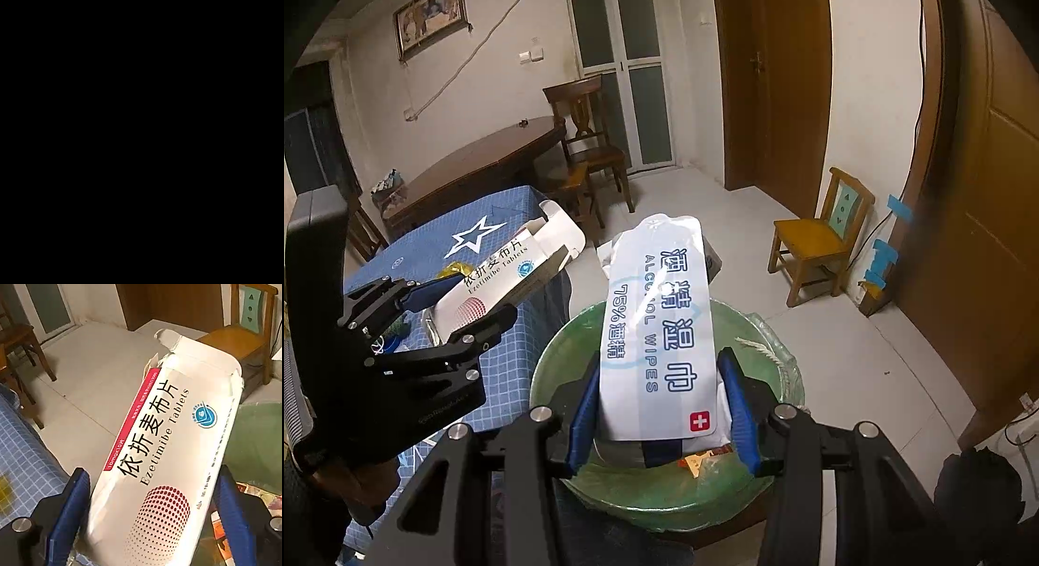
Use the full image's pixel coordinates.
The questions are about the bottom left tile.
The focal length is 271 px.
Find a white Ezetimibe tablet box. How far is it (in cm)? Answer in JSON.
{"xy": [164, 481], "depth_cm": 10.7}
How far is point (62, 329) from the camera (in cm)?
230.0
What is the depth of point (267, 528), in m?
0.073
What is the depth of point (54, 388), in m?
1.673
